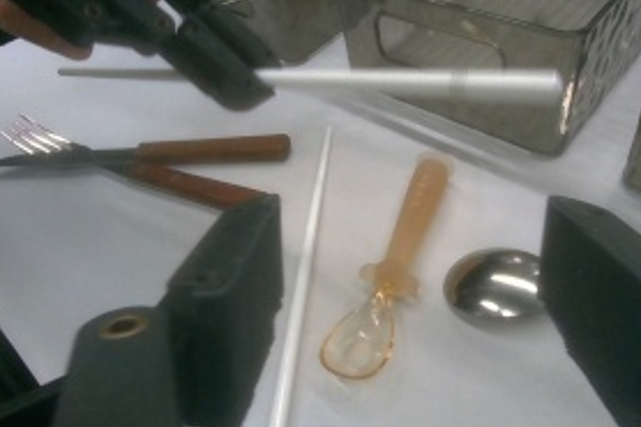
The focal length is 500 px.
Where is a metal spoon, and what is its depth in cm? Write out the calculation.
Location: (494, 285)
Edges: (494, 250), (494, 321)
Apparent span = 321 - 250 = 71 px
Physical span ≈ 3.3 cm
Depth = focal length × physical span / apparent span = 500 × 3.3 / 71 = 23.2 cm
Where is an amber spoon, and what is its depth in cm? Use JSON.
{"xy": [402, 241], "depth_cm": 23.6}
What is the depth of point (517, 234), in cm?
24.4
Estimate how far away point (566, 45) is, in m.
0.224
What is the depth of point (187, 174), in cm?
29.0
